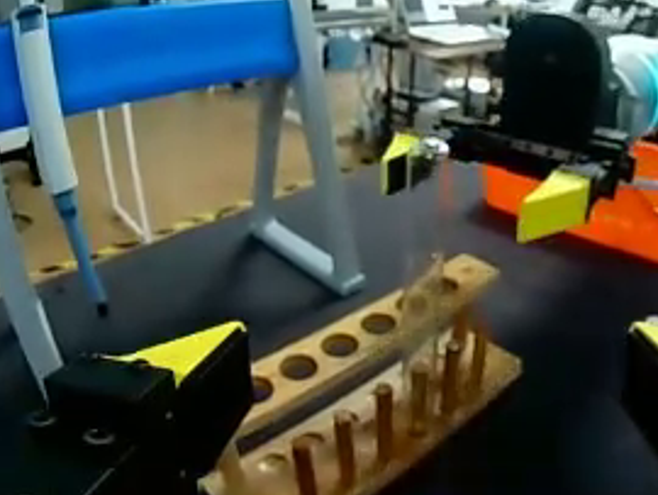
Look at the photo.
Q1. Checking: how far is point x=369, y=437 from my camera right now? Report lengths in m. Round it.
A1. 0.3 m

Q2. Kindly provide the distance between point x=369, y=437 and point x=118, y=179. Report lengths in m. Round it.
A2. 2.8 m

Q3. How far away does point x=67, y=3 sit from the point where this was shot? Report lengths in m. Round it.
A3. 4.7 m

Q4. Tell me the distance between the camera and point x=612, y=6. Report lengths in m. Round it.
A4. 3.6 m

